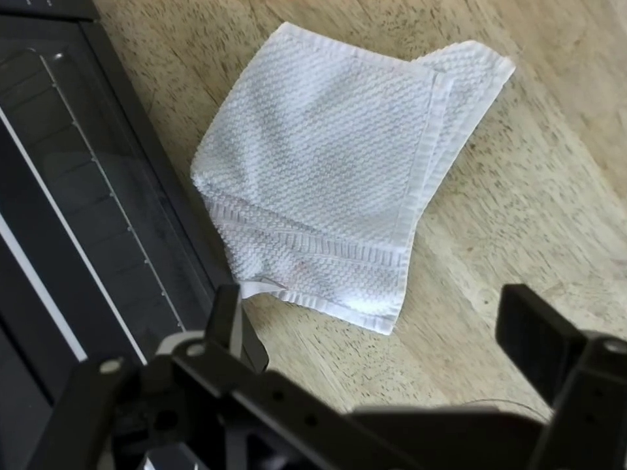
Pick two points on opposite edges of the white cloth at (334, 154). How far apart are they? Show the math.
Physical size ≈ 19.5 cm
Opposite edges: (270, 292), (381, 54)
Size in the image = √((381 − 270)² + (292 − 54)²) = 263 px
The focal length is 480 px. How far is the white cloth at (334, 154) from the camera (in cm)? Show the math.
Distance = focal length × physical size / size in the image = 480 × 19.5 / 263 = 35.6 cm
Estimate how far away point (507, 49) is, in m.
0.33
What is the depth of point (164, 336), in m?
0.32
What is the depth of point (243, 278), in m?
0.38
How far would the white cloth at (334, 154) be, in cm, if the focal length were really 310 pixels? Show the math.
Distance = focal length × physical size / size in the image = 310 × 19.5 / 263 = 23.0 cm
